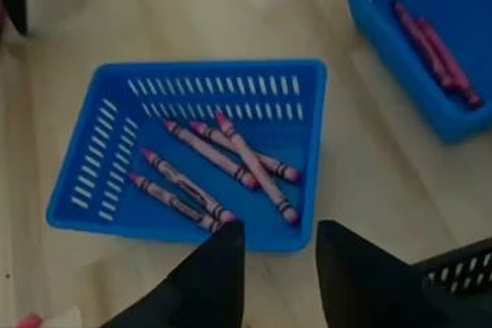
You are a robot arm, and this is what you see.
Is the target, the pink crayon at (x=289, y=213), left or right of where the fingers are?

In this image, the pink crayon at (x=289, y=213) sits on the gripper's right.

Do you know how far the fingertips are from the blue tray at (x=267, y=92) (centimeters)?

Distance from the fingertips to the blue tray at (x=267, y=92): 18.8 centimeters.

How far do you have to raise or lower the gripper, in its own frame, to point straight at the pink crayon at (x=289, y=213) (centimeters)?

The gripper's vertical error to the pink crayon at (x=289, y=213), expressed in its own frame, is 6.6 centimeters down.

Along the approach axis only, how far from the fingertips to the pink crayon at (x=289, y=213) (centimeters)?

Ignoring sideways offset, the pink crayon at (x=289, y=213) is ahead of the fingertips along the approach axis by 15.0 centimeters.

